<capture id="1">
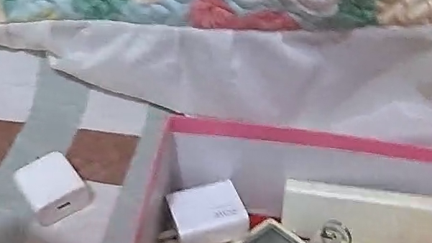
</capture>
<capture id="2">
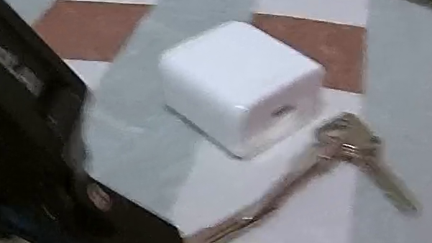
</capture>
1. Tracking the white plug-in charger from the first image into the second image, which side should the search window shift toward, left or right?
right
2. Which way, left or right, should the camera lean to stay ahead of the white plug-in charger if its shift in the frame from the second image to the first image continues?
left
